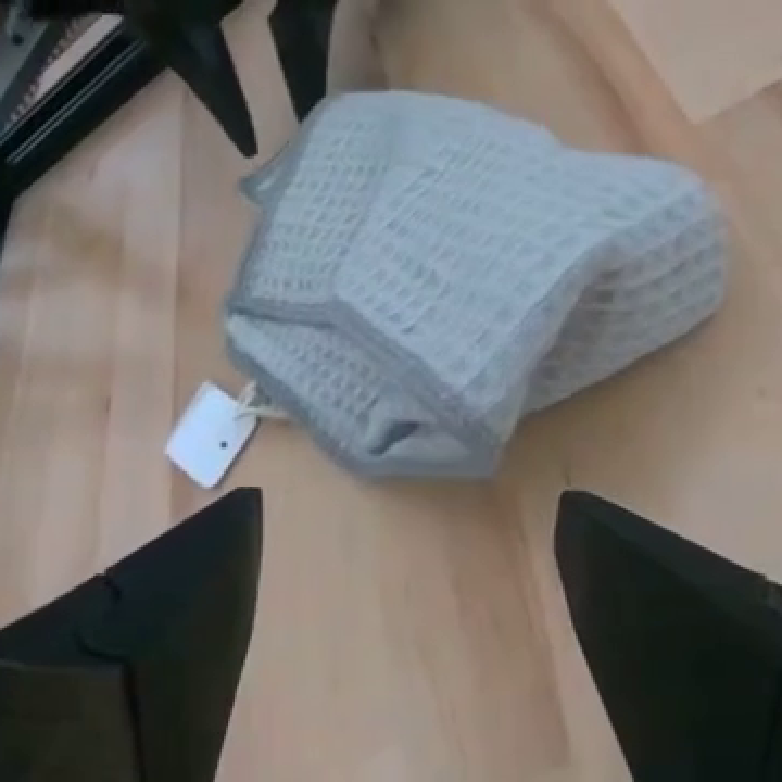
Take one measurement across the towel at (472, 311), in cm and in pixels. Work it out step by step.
Real size: about 10.6 cm
Edges: (449, 476), (500, 111)
Size in pixels = sqrt((500 - 449)^2 + (476 - 111)^2) = 369 px
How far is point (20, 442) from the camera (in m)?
0.392
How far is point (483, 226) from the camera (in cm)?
18.0
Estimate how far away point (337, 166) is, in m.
0.232
